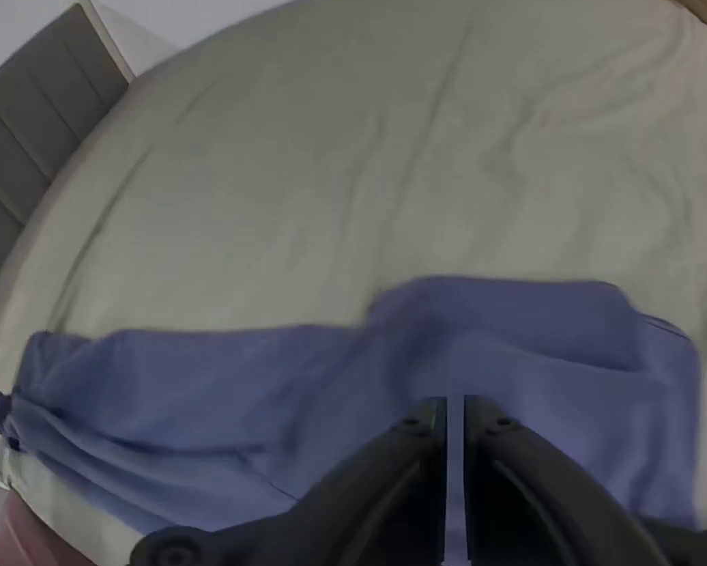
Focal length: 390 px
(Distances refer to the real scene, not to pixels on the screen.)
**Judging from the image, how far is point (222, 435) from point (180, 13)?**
48.0in

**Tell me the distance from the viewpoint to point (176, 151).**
21.2in

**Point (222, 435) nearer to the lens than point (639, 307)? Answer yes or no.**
no

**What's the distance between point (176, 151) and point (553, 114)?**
20.3in

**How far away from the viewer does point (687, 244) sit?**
7.5in

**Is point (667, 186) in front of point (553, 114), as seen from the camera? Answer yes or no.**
yes

